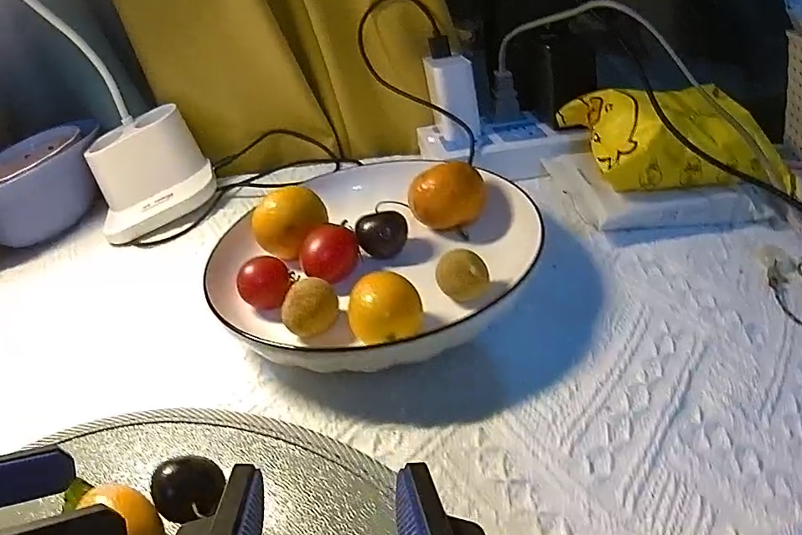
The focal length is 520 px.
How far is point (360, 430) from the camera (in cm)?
20.5
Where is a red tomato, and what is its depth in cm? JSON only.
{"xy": [263, 280], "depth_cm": 25.6}
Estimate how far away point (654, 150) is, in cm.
22.8
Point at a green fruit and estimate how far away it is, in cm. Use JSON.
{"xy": [463, 276], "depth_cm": 22.7}
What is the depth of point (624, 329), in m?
0.209
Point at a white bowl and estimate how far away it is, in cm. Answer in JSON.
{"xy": [505, 238], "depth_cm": 26.4}
